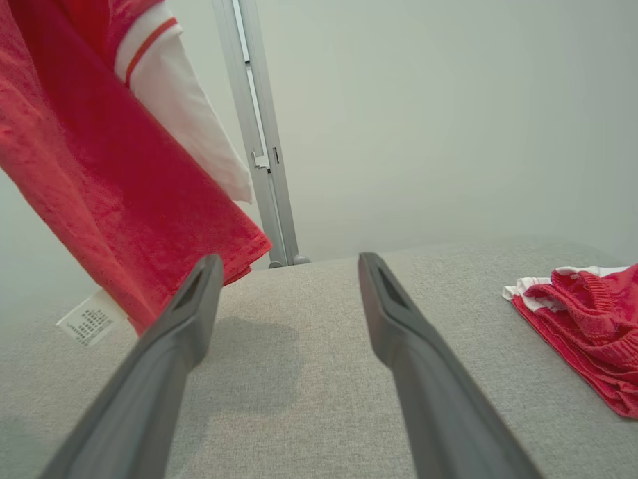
1. Figure out the depth difference between pixel (243, 119) and the closer pixel (561, 325)
(in centimeters)
Approx. 35.2 cm
2. Which has the larger depth value, pixel (465, 253) or pixel (417, 398)?
Pixel (465, 253)
3. distance camera pixel (542, 37)
(in centimeters)
Approx. 61.6 cm
4. Does the camera see pixel (476, 231) from a shorter distance than pixel (207, 447)? Return a boolean.
False
5. Find the distance between pixel (561, 325) and pixel (207, 447). (in centimeters)
Approx. 29.5 cm
6. Could you work out the distance between pixel (243, 119) and pixel (417, 398)? (in centimeters)
Approx. 66.0 cm
